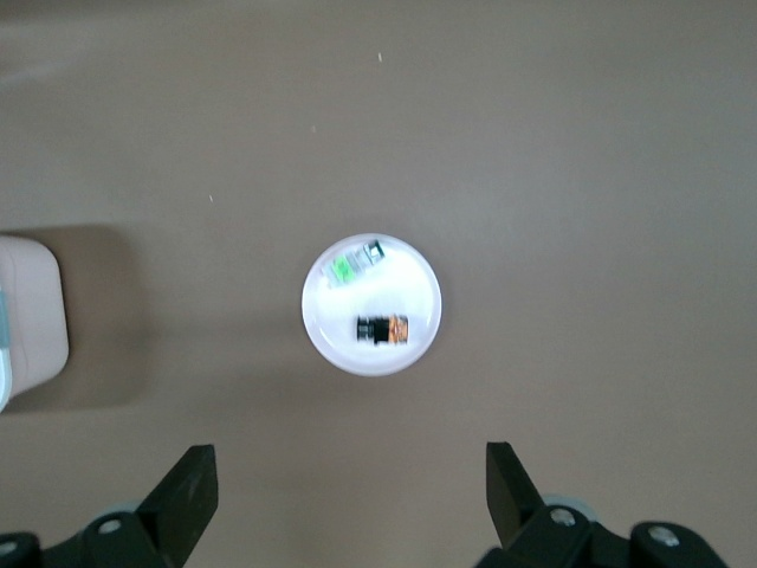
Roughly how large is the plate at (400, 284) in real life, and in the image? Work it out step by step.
Physical size: about 18.5 cm
Edge pixels: (322, 354), (421, 255)
Size in the image = sqrt((421 - 322)^2 + (354 - 255)^2) = 140 px
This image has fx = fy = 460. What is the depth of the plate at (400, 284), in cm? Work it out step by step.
Distance = focal length * physical size / size in the image = 460 * 18.5 / 140 = 60.8 cm
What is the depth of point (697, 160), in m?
0.594
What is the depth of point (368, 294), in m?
0.616
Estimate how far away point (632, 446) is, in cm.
62.3
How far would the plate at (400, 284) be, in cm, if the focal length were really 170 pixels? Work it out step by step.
Distance = focal length * physical size / size in the image = 170 * 18.5 / 140 = 22.5 cm
